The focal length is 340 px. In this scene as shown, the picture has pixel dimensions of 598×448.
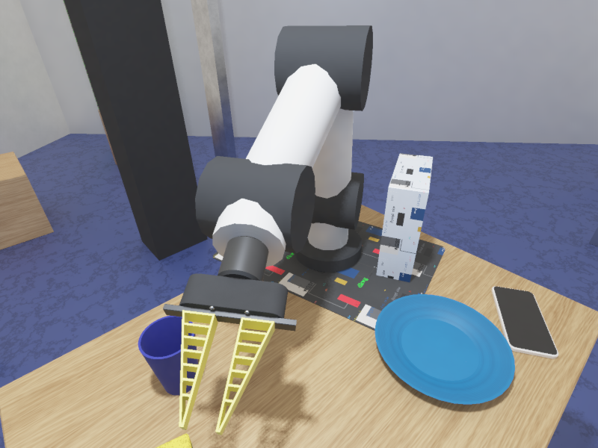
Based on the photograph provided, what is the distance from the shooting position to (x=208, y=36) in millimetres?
1933

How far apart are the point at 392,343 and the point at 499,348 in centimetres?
15.4

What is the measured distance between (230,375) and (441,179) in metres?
2.622

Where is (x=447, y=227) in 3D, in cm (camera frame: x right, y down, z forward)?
(89.0, 2.0, 204.6)

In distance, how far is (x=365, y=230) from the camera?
80.0cm

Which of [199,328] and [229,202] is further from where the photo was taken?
[229,202]

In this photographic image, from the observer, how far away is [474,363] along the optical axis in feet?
1.628

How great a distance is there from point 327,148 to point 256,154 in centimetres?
15.9

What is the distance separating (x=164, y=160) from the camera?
5.317 feet

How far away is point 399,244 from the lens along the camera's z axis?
612 millimetres

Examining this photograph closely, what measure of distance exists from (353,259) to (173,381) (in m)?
0.382

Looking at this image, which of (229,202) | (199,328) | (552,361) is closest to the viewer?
(199,328)

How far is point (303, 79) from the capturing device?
43.7 centimetres

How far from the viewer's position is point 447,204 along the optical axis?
2282 mm

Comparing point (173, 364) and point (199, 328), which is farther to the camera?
point (173, 364)

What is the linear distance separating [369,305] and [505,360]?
21.1 cm

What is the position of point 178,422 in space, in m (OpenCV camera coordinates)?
(-0.155, 0.255, 0.438)

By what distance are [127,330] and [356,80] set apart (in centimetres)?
52.3

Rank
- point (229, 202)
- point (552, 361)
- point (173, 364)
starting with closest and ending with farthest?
point (229, 202) → point (173, 364) → point (552, 361)

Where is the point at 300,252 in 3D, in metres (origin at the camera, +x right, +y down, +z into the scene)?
(0.002, 0.058, 0.683)

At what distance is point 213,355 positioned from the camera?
1.707 ft

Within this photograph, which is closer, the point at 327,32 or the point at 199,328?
the point at 199,328

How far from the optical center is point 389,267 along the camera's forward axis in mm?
646
